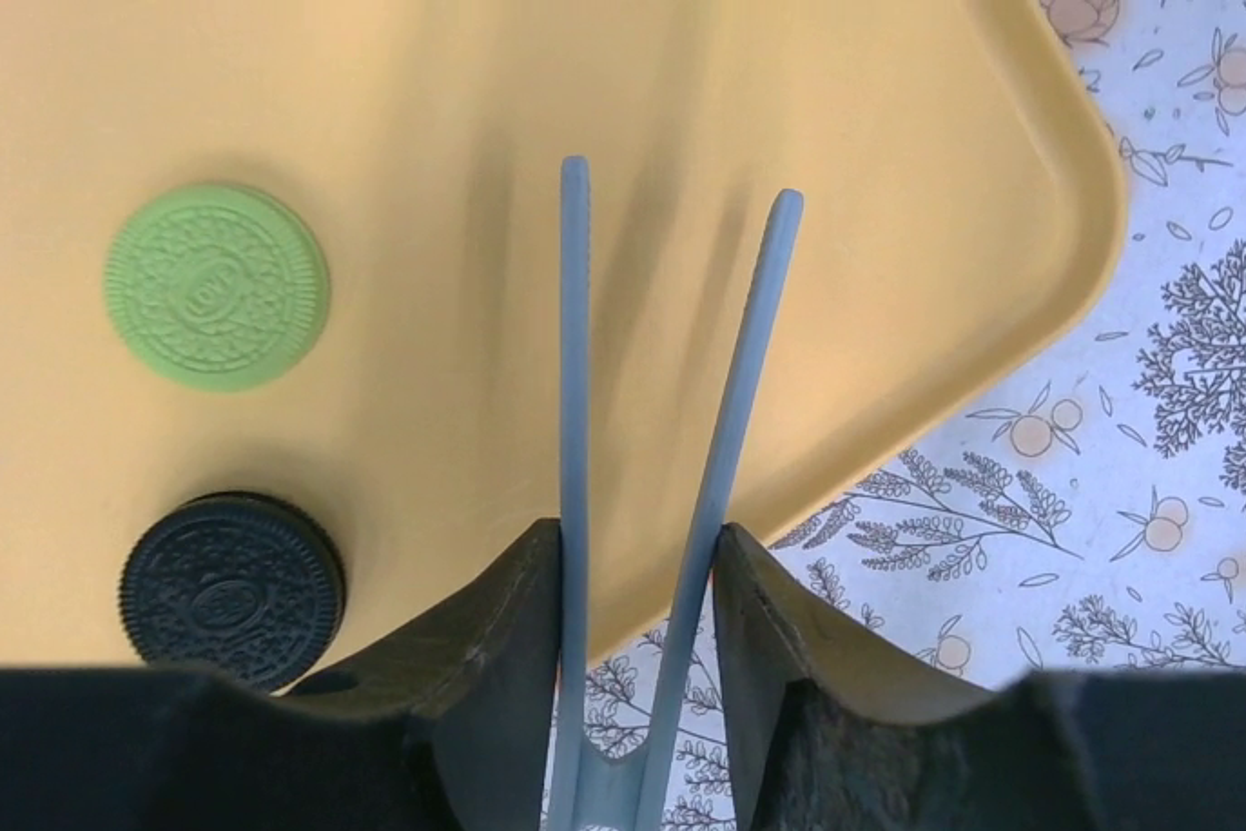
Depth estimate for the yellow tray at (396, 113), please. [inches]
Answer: The yellow tray at (396, 113) sits about 7 in away.
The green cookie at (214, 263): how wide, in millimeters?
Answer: 45 mm
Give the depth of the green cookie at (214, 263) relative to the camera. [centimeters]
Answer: About 17 cm.
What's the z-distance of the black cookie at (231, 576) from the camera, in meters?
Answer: It's 0.17 m away.
